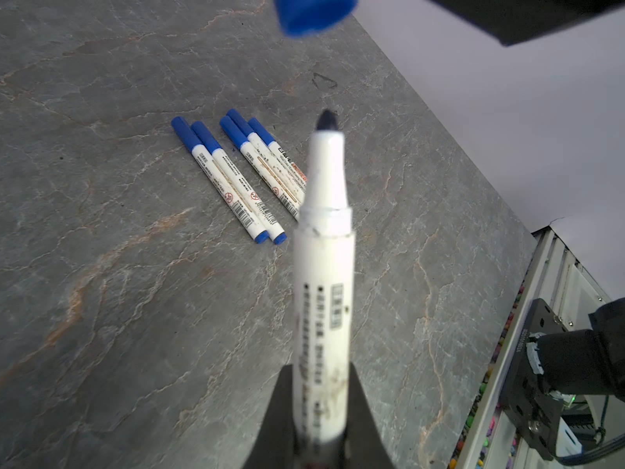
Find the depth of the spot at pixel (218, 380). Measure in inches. 7.3 in
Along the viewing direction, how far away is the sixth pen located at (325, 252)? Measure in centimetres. 5.4 cm
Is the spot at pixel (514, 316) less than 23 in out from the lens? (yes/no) Yes
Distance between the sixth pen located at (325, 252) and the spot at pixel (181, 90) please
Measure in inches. 11.9 in
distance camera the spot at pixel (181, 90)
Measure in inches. 10.9 in
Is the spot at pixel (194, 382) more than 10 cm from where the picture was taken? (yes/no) Yes
